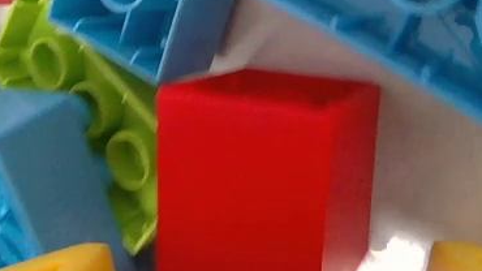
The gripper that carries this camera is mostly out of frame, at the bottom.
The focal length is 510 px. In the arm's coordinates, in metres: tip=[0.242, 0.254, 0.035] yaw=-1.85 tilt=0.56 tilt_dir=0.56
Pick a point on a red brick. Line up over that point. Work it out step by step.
Red brick: pixel (261, 198)
Spot straight below the gripper: (269, 269)
Error right in the picture ≈ 0.003 m
Error up in the picture ≈ 0.016 m
Picture right, in the arm's axes = (cos(yaw), sin(yaw)) = (cos(-1.85), sin(-1.85)) = (-0.276, -0.961)
Picture up, in the arm's axes = (-sin(yaw), cos(yaw)) = (0.961, -0.276)
Move = error right · picture right + error up · picture up = 0.003 · (-0.276, -0.961) + 0.016 · (0.961, -0.276) = (0.015, -0.007) m
Target = tip + move = (0.242, 0.254) + (0.015, -0.007) = (0.257, 0.247) m
Length of the move = √(0.015² + (-0.007)²) = 0.017 m
Already lined up (within 0.02 m)? 0.017 < 0.02, so yes
